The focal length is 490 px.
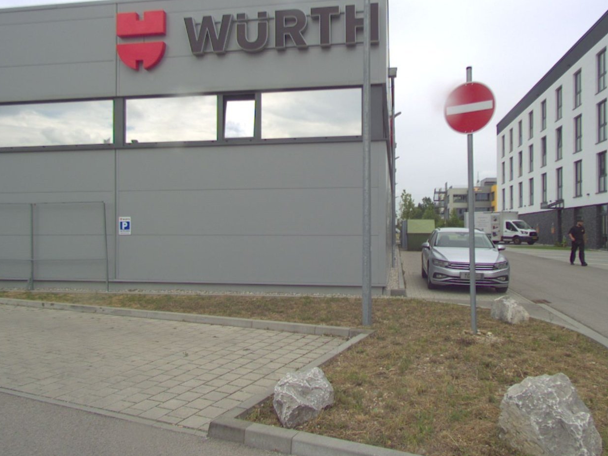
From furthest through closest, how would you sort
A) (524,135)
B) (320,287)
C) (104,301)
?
(524,135), (320,287), (104,301)

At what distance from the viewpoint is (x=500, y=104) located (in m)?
5.40

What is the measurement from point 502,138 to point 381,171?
181 feet

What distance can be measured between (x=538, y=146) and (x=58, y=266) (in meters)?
43.2

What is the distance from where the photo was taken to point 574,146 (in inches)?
1400

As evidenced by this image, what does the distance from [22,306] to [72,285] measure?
2.47 meters

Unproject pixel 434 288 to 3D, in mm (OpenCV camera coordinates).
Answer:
(3092, 1395, 11545)

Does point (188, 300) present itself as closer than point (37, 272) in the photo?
Yes

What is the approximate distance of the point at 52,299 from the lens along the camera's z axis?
973cm

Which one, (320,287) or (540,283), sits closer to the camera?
(320,287)

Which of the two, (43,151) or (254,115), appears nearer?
(254,115)

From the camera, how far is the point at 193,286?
36.5ft

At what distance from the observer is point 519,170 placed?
5170 centimetres

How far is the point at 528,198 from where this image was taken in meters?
47.8

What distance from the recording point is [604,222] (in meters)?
30.7

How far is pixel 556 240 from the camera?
39683 millimetres

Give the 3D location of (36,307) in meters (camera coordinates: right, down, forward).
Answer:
(-4.85, 1.41, 8.98)

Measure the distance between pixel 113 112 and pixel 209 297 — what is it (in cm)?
497

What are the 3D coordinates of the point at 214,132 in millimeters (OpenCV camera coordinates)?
(-2039, -2106, 11132)

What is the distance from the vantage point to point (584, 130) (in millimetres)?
33323

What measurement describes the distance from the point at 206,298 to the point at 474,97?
20.6ft

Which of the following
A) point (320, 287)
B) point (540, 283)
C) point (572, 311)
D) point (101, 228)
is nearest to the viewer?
point (572, 311)

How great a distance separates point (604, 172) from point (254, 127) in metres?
28.1
